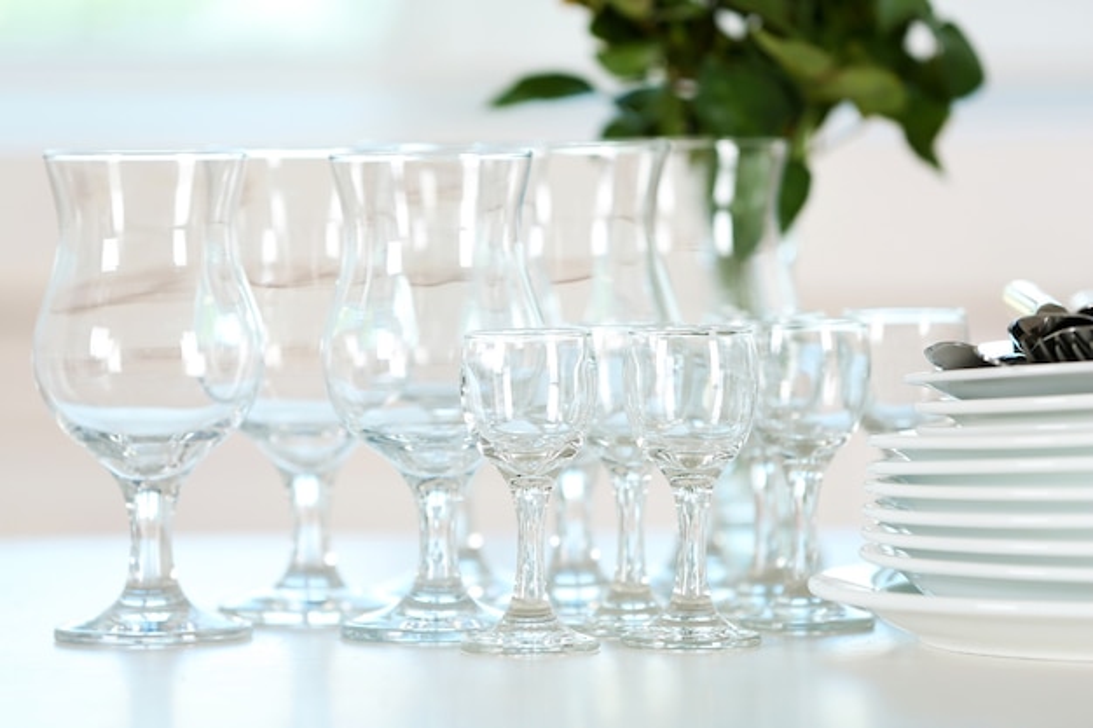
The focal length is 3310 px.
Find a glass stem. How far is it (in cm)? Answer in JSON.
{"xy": [804, 517], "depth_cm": 131.2}
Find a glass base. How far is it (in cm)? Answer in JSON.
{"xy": [154, 625], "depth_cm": 125.4}
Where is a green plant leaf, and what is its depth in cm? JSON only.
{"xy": [542, 88], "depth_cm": 164.0}
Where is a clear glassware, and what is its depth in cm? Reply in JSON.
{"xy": [149, 355], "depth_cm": 124.1}
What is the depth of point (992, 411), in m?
1.16
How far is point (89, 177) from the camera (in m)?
1.27
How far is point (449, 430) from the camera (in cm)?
124.2
